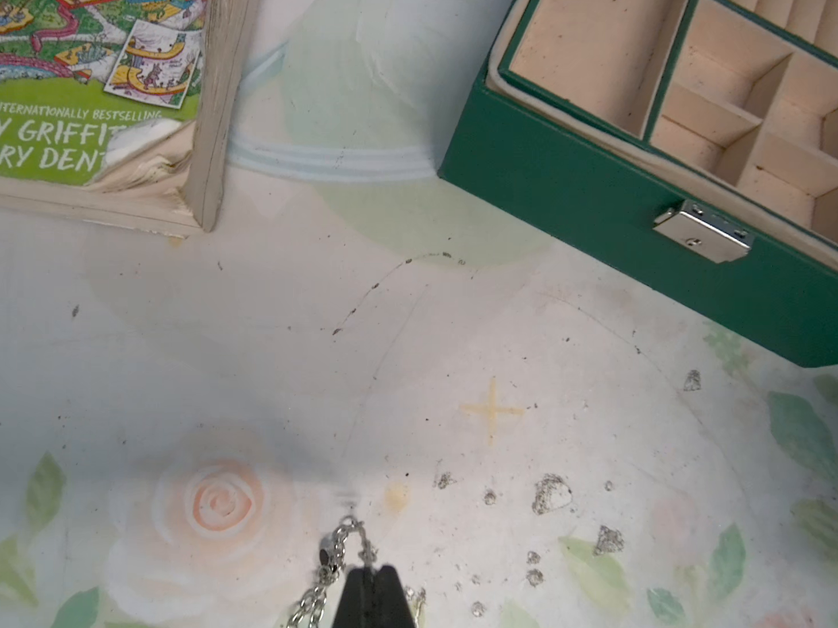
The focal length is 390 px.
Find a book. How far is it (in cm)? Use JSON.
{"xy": [76, 96], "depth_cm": 16.8}
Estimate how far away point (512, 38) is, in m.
0.161
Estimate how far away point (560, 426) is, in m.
0.200
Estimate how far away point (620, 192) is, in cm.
16.9
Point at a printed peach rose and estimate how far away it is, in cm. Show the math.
Location: (210, 562)
Edges: (140, 475), (286, 615)
Apparent size = √((286 - 140)² + (615 - 475)²) = 202 px
Physical size ≈ 9.0 cm
Distance from the camera = focal length · physical size / apparent size = 390 · 9.0 / 202 = 17.4 cm
